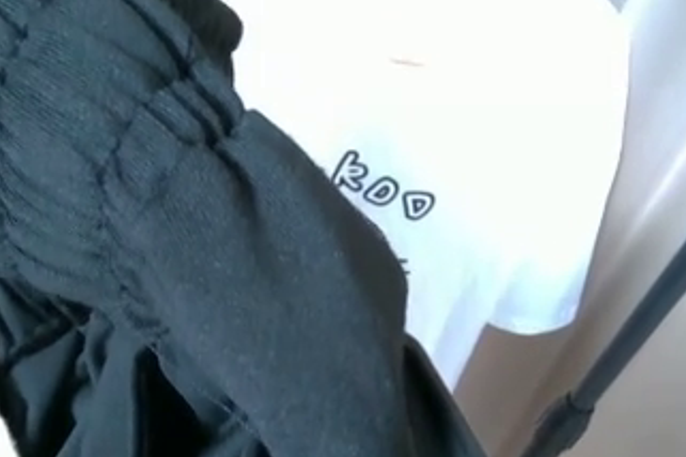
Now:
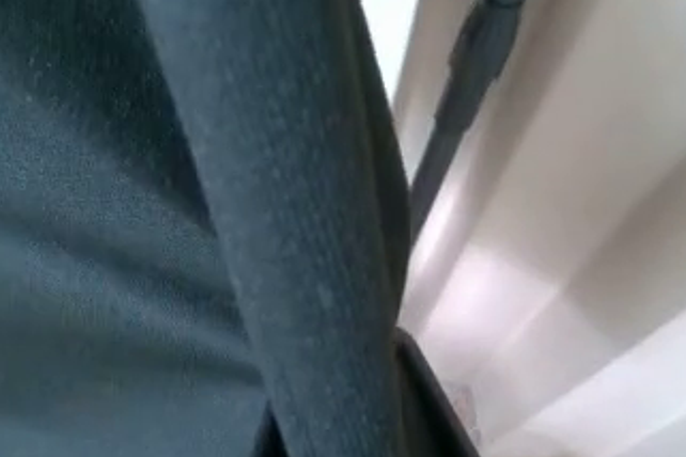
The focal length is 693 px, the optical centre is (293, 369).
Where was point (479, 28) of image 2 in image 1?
[560, 420]
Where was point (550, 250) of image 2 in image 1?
out of view
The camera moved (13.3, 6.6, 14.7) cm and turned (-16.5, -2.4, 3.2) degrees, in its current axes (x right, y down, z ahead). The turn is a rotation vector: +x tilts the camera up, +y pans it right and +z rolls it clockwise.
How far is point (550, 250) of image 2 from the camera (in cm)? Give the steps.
Match in image 1: out of view, so can't triangulate
Depth by eye ≈ 81.4 cm
